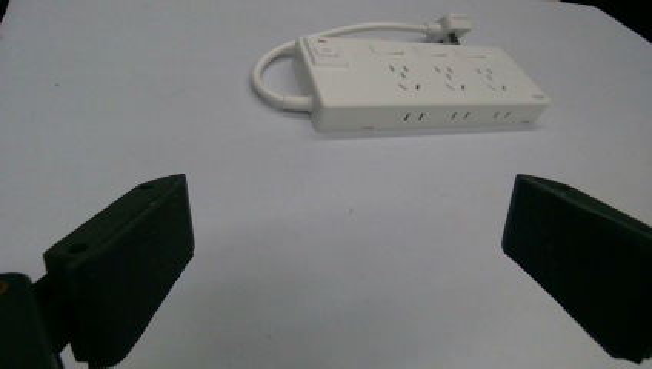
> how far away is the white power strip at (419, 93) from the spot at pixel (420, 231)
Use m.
0.111 metres
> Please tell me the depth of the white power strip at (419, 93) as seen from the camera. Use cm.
25.6 centimetres
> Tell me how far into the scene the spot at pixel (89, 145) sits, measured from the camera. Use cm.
19.7 centimetres
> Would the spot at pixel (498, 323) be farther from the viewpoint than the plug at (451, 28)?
No
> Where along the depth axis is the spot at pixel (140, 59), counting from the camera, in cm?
25.2 centimetres
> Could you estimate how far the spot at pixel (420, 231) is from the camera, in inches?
8.2 inches
